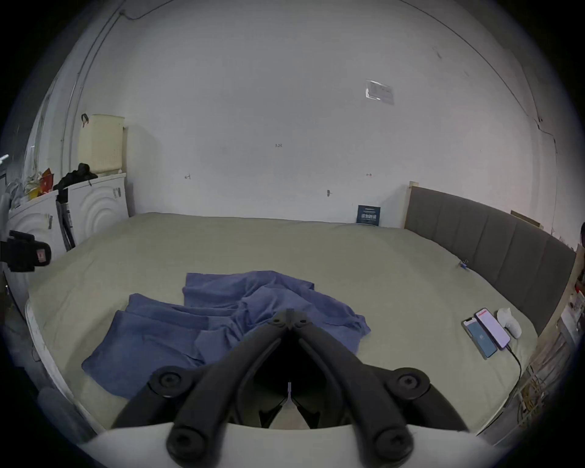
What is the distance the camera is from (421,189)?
2.884 feet

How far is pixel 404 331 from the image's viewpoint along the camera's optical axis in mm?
295

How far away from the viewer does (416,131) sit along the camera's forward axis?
0.912 meters

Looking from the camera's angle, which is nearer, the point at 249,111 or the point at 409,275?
the point at 409,275

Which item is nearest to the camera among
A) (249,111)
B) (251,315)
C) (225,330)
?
(225,330)

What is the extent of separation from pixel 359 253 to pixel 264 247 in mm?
377

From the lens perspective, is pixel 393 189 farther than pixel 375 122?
Yes

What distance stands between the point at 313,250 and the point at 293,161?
0.630 m

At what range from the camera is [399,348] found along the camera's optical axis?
256 mm

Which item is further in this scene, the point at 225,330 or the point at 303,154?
the point at 303,154

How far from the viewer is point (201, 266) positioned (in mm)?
493

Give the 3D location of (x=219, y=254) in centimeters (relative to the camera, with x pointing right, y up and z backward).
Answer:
(-25.8, -7.2, -57.4)

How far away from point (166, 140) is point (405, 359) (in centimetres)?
161.8

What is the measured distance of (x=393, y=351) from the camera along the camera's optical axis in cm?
25.3

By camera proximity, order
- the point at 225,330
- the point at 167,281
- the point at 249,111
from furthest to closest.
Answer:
the point at 249,111 → the point at 167,281 → the point at 225,330

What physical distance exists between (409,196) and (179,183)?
162.2 cm

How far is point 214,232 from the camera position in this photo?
2.591 feet

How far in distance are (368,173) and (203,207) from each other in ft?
3.775

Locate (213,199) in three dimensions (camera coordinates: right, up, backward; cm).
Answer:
(-53.5, 24.0, -108.1)

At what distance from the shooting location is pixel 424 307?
0.351m

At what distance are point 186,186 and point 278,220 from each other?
0.709 meters

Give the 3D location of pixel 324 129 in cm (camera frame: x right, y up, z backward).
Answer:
(19.5, 65.1, -94.3)

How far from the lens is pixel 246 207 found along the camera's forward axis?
3.629 feet
